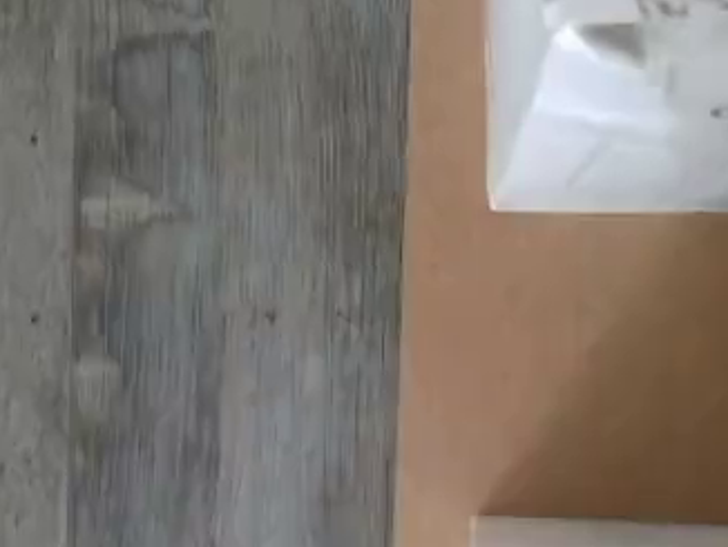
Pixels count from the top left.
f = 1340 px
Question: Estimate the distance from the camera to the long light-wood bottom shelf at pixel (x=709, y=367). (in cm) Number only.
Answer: 29.4

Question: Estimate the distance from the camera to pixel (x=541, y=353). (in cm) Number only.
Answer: 29.8

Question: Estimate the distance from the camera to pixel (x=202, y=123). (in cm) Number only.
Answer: 37.6

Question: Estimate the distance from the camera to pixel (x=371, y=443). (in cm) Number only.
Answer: 37.0

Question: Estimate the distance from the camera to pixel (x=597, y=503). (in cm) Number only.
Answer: 29.4

